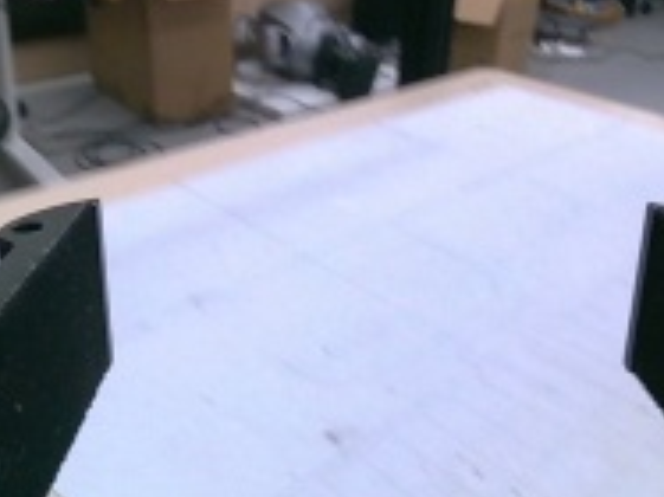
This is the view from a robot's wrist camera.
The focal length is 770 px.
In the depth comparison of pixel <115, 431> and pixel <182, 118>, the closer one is pixel <115, 431>.
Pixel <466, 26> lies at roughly 2.9 m from the camera.
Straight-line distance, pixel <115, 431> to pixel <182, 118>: 2.2 m.
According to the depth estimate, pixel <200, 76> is 2.4 m from the camera.
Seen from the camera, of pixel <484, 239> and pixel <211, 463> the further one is pixel <484, 239>.
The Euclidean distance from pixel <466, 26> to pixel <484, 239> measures 2.6 m.
